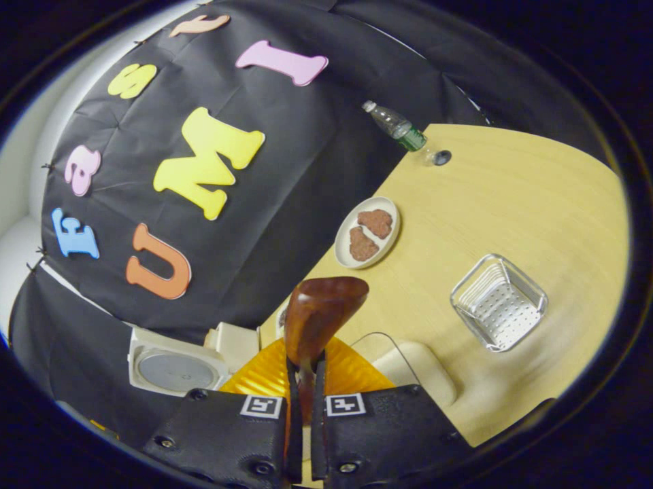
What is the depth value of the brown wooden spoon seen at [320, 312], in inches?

3.2in.

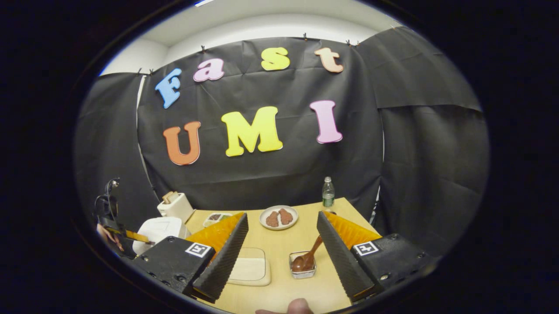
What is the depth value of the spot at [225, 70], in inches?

29.4in.

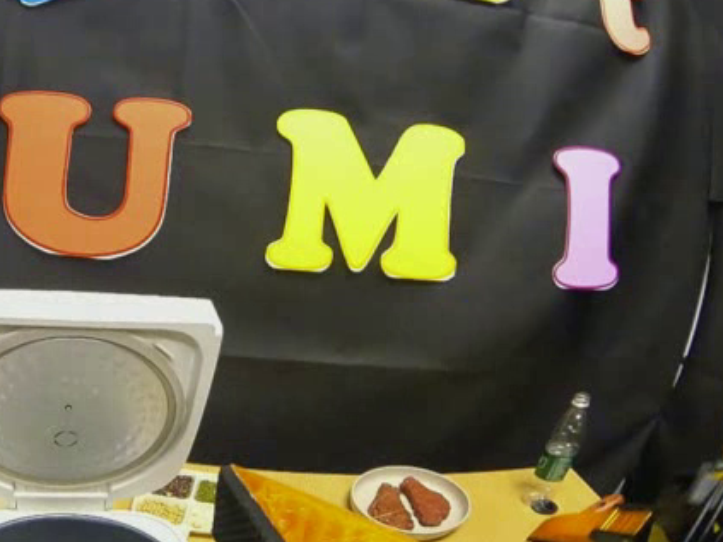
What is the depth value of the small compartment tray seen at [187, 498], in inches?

26.2in.

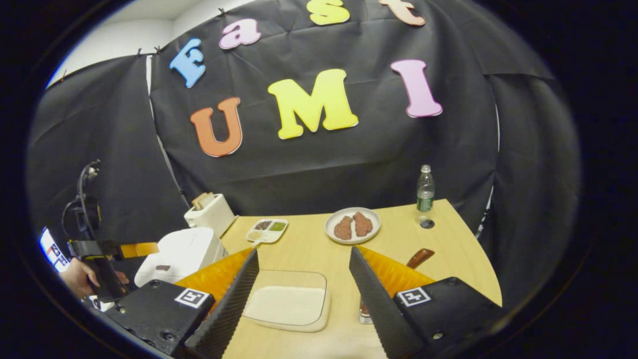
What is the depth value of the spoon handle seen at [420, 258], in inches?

10.0in.

